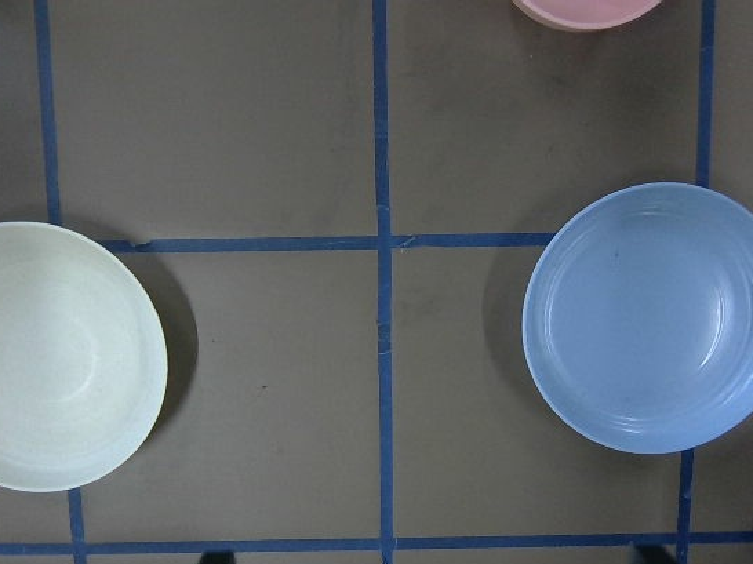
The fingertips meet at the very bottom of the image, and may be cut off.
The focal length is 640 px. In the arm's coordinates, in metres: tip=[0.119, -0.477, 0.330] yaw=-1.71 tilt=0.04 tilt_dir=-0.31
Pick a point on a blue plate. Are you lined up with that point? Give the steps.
Blue plate: at (658, 316)
Spot straight below the gripper: (394, 376)
Gap right in the picture: about 0.202 m
Gap up in the picture: about 0.042 m
Picture right, in the arm's axes = (cos(yaw), sin(yaw)) = (cos(-1.71), sin(-1.71)) = (-0.139, -0.990)
Picture up, in the arm's axes = (-sin(yaw), cos(yaw)) = (0.990, -0.139)
Move = gap right * picture right + gap up * picture up = 0.202 * (-0.139, -0.990) + 0.042 * (0.990, -0.139) = (0.014, -0.206) m
Target = tip + move = (0.119, -0.477) + (0.014, -0.206) = (0.133, -0.683) m
Distance to move = sqrt(0.014^2 + (-0.206)^2) = 0.206 m
Lined up (within 0.02 m)? 0.206 >= 0.02, so no
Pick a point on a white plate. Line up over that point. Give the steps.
White plate: at (51, 348)
Spot straight below the gripper: (394, 376)
Gap right in the picture: about -0.262 m
Gap up in the picture: about 0.029 m
Picture right, in the arm's axes = (cos(yaw), sin(yaw)) = (cos(-1.71), sin(-1.71)) = (-0.139, -0.990)
Picture up, in the arm's axes = (-sin(yaw), cos(yaw)) = (0.990, -0.139)
Move = gap right * picture right + gap up * picture up = -0.262 * (-0.139, -0.990) + 0.029 * (0.990, -0.139) = (0.065, 0.255) m
Target = tip + move = (0.119, -0.477) + (0.065, 0.255) = (0.184, -0.222) m
Distance to move = sqrt(0.065^2 + 0.255^2) = 0.263 m
Already lined up (within 0.02 m)? 0.263 >= 0.02, so no
